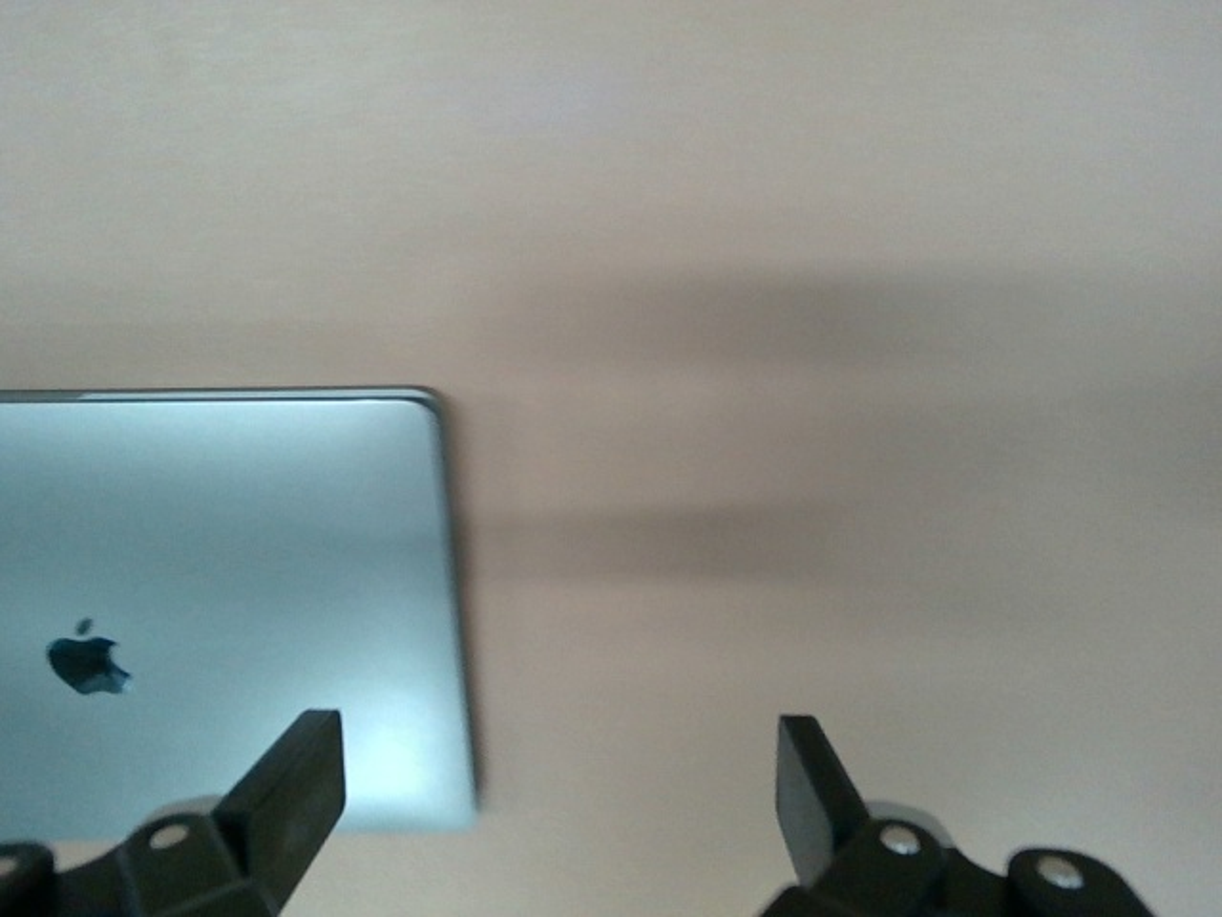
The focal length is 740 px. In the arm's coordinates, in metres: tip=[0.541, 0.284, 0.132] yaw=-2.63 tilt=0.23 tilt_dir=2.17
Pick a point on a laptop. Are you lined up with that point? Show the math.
Laptop: pixel (226, 562)
Spot straight below the gripper: (577, 499)
Error right in the picture ≈ -0.137 m
Error up in the picture ≈ -0.021 m
Picture right, in the arm's axes = (cos(yaw), sin(yaw)) = (cos(-2.63), sin(-2.63)) = (-0.872, -0.490)
Picture up, in the arm's axes = (-sin(yaw), cos(yaw)) = (0.490, -0.872)
Move = error right × picture right + error up × picture up = -0.137 × (-0.872, -0.490) + (-0.021) × (0.490, -0.872) = (0.109, 0.085) m
Goal = tip + move = (0.541, 0.284) + (0.109, 0.085) = (0.650, 0.369) m
Length of the move = √(0.109² + 0.085²) = 0.138 m
Lined up (within 0.02 m)? 0.138 ≥ 0.02, so no
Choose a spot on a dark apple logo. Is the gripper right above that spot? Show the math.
Dark apple logo: pixel (86, 667)
Spot straight below the gripper: (577, 499)
Error right in the picture ≈ -0.202 m
Error up in the picture ≈ -0.068 m
Picture right, in the arm's axes = (cos(yaw), sin(yaw)) = (cos(-2.63), sin(-2.63)) = (-0.872, -0.490)
Picture up, in the arm's axes = (-sin(yaw), cos(yaw)) = (0.490, -0.872)
Move = error right × picture right + error up × picture up = -0.202 × (-0.872, -0.490) + (-0.068) × (0.490, -0.872) = (0.143, 0.158) m
Goal = tip + move = (0.541, 0.284) + (0.143, 0.158) = (0.684, 0.442) m
Length of the move = √(0.143² + 0.158²) = 0.213 m
Lined up (within 0.02 m)? 0.213 ≥ 0.02, so no
